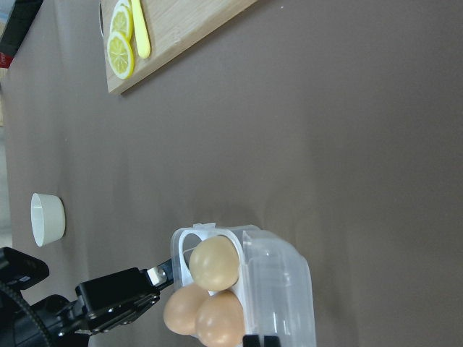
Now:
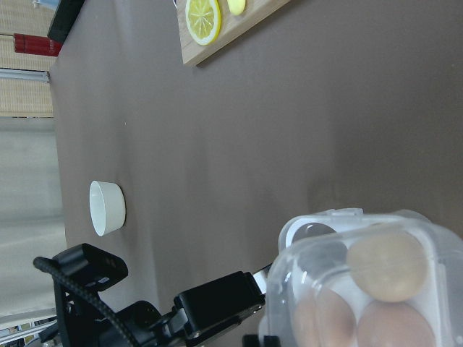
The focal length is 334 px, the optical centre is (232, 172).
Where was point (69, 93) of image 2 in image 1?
[18, 106]
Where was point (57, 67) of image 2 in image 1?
[8, 80]
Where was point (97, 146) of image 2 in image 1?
[42, 159]
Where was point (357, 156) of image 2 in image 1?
[225, 179]
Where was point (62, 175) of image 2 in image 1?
[10, 186]
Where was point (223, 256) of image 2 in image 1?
[141, 262]
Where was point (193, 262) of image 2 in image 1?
[118, 269]
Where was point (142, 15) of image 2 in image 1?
[80, 43]
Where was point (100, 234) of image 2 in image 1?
[40, 244]
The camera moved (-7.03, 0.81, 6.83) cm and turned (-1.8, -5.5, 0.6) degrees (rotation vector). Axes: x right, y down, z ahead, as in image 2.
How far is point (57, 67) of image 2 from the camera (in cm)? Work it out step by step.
In image 1: (8, 80)
Lens distortion: small
With the camera's turn undone = (8, 80) rotated by (1.8, 5.5, -0.6) degrees = (49, 76)
Shift in y = 76 − 67 = 9 px, too small to triangulate
Depth by eye ≈ 116.3 cm
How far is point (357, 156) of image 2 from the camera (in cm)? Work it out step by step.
In image 1: (225, 179)
Lens distortion: small
With the camera's turn undone = (225, 179) rotated by (1.8, 5.5, -0.6) degrees = (257, 168)
Shift in x = 257 − 357 = -100 px
Pixels from centre = 257 − 232 = 25 px
Depth = (focal length × move right − pixels from centre × move ahead) / shift = (334 × (-7.03) − 25 × 6.83) / (-100) = (-2348.02 − 170.75) / (-100) = -2518.77 / (-100) = 25.2 cm
